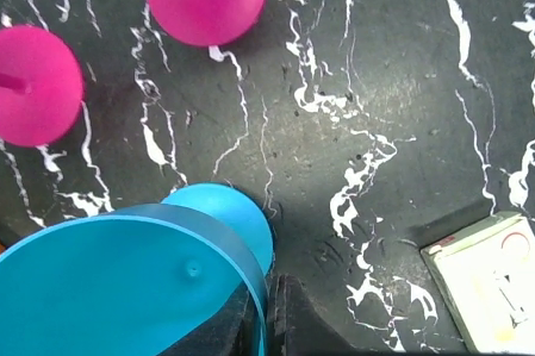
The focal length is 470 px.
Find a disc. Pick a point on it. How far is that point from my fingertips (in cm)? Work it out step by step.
Where the fingertips would meet: at (267, 283), depth ≈ 14.9 cm
Disc: at (33, 118), depth ≈ 29.2 cm
Ahead = object depth - fingertip depth = 29.2 - 14.9 = 14.3 cm
Right of the fingertips ≈ -15.4 cm
Down from the fingertips ≈ -8.7 cm
Straight-line distance = √(ahead² + right² + down²) = √(14.3² + (-15.4)² + (-8.7)²) = 22.7 cm
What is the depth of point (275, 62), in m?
0.282
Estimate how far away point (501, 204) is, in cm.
28.3
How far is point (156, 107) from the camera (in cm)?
29.0
